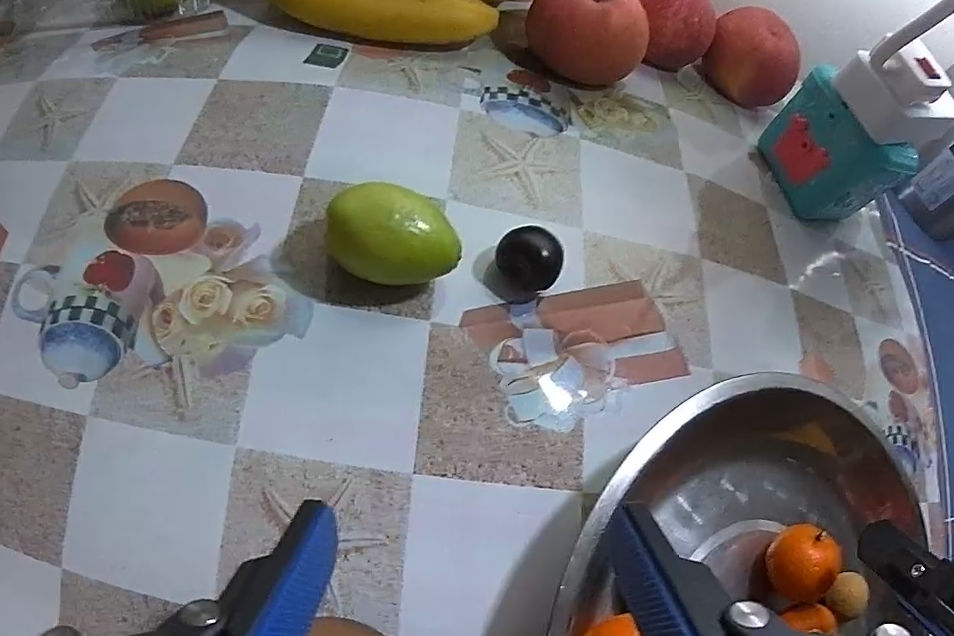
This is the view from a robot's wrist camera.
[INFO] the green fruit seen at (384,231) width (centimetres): 4.9
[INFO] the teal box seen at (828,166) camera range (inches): 10.1
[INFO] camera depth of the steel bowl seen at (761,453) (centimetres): 22.3
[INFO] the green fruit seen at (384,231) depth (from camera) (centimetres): 18.7
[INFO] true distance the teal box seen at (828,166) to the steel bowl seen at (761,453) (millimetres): 191
